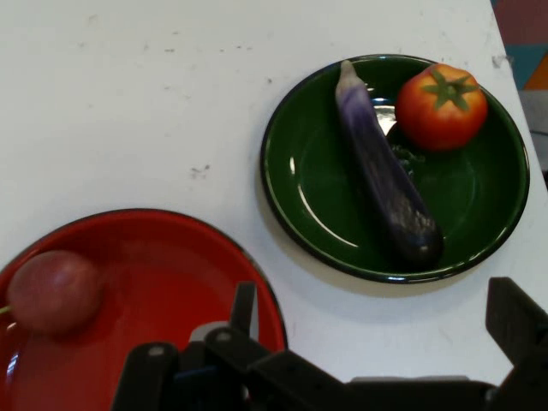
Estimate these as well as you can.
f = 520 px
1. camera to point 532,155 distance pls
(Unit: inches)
19 inches
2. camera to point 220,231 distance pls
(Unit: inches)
16 inches
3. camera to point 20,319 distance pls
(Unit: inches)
15 inches
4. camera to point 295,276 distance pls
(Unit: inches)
17 inches
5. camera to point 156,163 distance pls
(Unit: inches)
19 inches
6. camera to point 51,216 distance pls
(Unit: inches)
18 inches
